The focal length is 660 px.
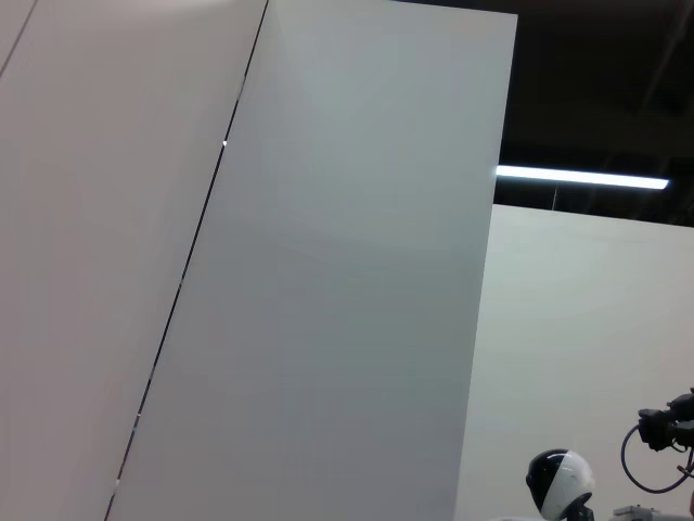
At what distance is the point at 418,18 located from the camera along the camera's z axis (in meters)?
1.024

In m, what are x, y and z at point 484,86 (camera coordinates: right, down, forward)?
(0.211, -0.258, 0.970)

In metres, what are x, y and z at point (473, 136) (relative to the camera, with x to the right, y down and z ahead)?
(0.190, -0.180, 0.942)

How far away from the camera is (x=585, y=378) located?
2.880 meters

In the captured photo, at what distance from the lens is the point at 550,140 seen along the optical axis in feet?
12.915

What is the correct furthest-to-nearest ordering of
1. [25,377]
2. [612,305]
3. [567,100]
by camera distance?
[567,100]
[612,305]
[25,377]

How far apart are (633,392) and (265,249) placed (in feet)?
8.046

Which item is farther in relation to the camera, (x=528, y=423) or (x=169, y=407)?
(x=528, y=423)

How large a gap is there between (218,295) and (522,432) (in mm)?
2192

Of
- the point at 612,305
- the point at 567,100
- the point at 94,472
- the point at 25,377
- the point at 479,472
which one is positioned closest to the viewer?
the point at 25,377

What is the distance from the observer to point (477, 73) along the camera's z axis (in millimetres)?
979

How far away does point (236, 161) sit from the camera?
953mm

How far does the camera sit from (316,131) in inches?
37.99

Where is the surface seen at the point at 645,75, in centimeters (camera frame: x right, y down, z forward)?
(151.5, -93.0, 330.4)

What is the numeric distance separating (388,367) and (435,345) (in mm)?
65

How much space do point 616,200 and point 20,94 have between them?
4067 millimetres

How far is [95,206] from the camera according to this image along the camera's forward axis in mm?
683

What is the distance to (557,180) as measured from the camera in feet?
13.580

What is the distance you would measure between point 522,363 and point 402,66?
2.167 metres

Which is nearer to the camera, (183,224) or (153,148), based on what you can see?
(153,148)

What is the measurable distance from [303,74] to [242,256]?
1.003 feet

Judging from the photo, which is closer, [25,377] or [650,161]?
[25,377]

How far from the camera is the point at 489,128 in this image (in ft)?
3.096
